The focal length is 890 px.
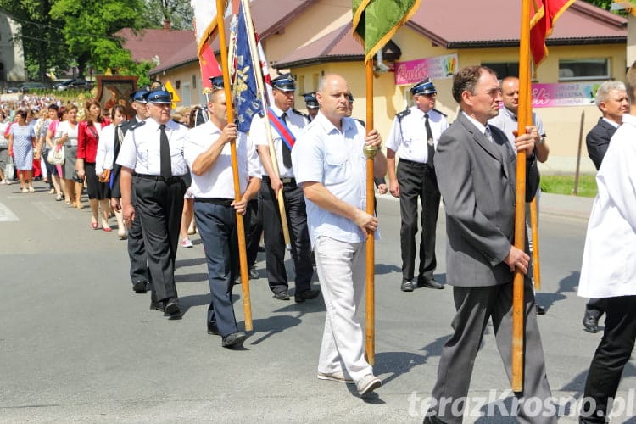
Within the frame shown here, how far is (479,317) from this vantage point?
465 centimetres

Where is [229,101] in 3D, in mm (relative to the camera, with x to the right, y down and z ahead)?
(-692, -864, 6918)

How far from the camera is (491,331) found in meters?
7.27

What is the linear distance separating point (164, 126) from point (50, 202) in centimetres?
1181

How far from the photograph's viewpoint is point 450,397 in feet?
15.4

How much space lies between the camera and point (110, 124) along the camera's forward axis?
45.4 ft

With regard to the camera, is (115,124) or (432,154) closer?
(432,154)

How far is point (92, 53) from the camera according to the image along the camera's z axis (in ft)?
224

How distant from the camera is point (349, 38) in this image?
97.9 feet

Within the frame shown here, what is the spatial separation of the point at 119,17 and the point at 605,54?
168ft

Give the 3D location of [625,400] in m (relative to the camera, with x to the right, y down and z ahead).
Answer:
(1.85, 1.14, 5.35)

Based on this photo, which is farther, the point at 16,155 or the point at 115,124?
the point at 16,155

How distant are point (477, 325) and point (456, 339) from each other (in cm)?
14

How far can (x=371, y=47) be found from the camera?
19.1 ft

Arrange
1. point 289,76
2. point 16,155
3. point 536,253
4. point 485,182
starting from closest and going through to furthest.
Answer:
point 485,182 < point 536,253 < point 289,76 < point 16,155

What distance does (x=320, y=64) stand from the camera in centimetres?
2983

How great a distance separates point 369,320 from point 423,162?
366cm

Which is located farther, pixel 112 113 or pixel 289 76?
pixel 112 113

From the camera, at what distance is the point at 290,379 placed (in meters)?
5.98

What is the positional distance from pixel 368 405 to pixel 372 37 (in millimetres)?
2375

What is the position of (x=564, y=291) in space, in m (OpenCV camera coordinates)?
(2.46, 0.79, 8.87)

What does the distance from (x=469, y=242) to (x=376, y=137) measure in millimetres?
1319

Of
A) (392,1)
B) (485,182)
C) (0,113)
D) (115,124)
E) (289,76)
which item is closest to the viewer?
(485,182)
